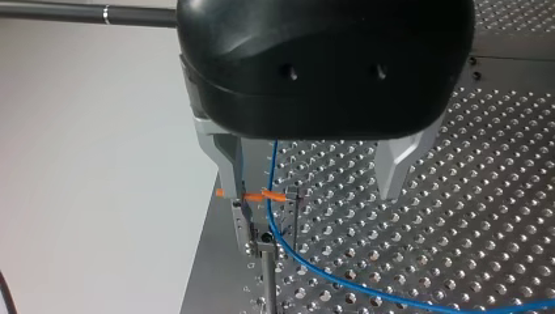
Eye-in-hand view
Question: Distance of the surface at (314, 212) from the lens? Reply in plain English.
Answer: In camera coordinates, the surface at (314, 212) has a depth of 14.5 inches.

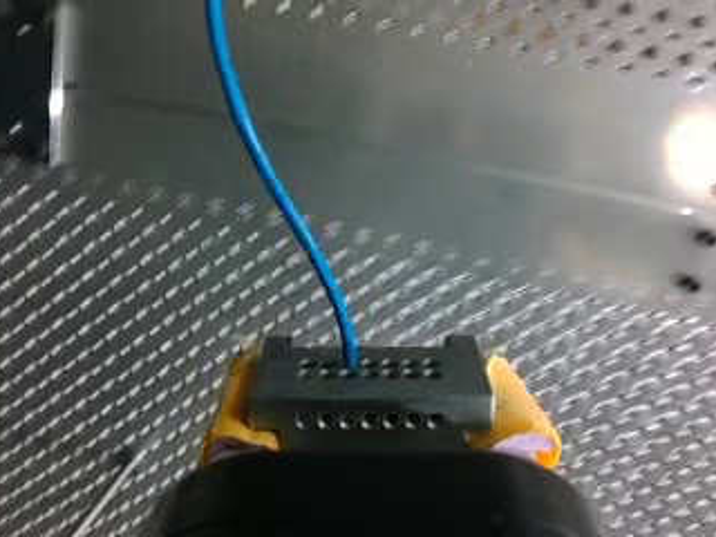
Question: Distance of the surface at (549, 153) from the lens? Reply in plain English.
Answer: In camera coordinates, the surface at (549, 153) has a depth of 16.1 inches.

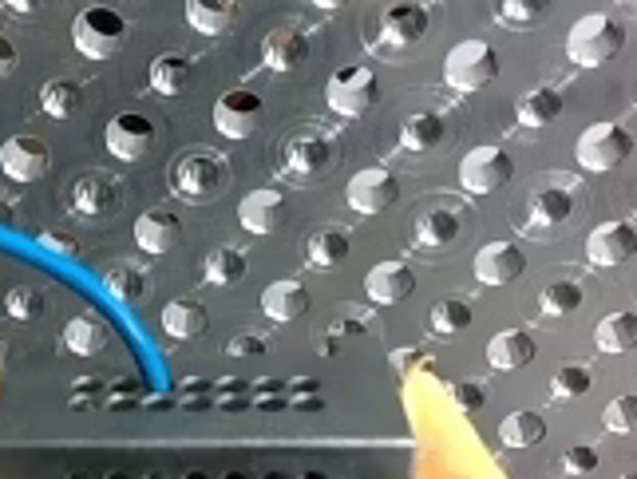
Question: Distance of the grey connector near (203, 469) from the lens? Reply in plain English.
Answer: In camera coordinates, the grey connector near (203, 469) has a depth of 4.4 inches.

